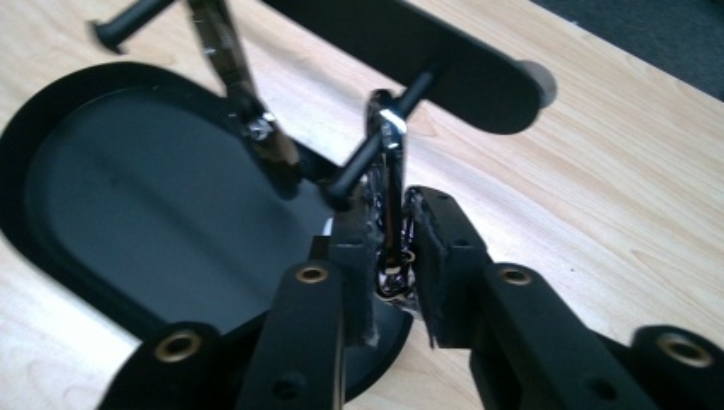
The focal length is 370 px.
farther one between pixel x=297, y=69 and pixel x=115, y=274:
pixel x=297, y=69
pixel x=487, y=212 z distance from camera (mm):
282
estimated depth of pixel x=625, y=65 (mm):
332
